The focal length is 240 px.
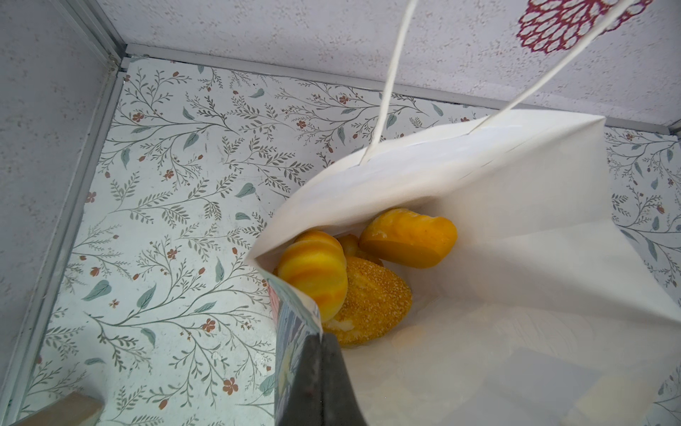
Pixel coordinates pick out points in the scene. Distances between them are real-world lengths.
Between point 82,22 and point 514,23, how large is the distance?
0.680 metres

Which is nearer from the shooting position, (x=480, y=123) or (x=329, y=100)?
(x=480, y=123)

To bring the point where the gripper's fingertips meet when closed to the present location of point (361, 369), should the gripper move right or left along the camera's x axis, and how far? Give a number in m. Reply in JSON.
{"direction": "right", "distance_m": 0.036}

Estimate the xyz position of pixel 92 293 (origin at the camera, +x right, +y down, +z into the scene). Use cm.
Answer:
(-30.2, 10.2, 31.6)

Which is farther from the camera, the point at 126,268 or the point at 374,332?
the point at 126,268

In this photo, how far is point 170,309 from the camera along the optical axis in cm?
32.2

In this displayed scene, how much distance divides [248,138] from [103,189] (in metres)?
0.220

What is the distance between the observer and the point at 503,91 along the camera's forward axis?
0.492 m

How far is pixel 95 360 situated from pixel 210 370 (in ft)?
0.462

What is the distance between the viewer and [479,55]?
1.396ft

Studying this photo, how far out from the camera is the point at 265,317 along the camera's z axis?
33.3 centimetres

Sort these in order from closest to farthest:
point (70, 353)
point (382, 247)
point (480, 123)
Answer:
1. point (480, 123)
2. point (382, 247)
3. point (70, 353)

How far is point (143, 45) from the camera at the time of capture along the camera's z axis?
437 millimetres

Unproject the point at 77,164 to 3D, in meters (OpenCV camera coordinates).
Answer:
(-0.406, -0.072, 0.398)

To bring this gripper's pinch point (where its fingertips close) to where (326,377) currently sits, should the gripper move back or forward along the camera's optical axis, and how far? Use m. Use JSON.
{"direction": "back", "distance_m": 0.021}

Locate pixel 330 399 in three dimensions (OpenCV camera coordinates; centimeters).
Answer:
(0.3, 4.9, 6.6)

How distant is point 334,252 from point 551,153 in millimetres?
165

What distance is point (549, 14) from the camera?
362 mm

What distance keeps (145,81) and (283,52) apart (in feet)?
0.779

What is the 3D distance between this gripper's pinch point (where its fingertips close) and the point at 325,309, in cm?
11.6

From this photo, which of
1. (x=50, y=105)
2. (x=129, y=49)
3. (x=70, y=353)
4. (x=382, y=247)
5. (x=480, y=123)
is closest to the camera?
(x=480, y=123)

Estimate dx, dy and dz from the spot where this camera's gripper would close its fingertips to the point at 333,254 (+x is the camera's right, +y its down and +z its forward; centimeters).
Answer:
(1.2, -1.3, 12.9)

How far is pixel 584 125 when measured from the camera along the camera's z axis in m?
0.128

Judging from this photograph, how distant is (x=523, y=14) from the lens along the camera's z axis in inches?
14.25

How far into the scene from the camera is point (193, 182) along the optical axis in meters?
0.367

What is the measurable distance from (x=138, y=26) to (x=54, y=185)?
0.279 metres

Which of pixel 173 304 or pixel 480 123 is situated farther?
pixel 173 304
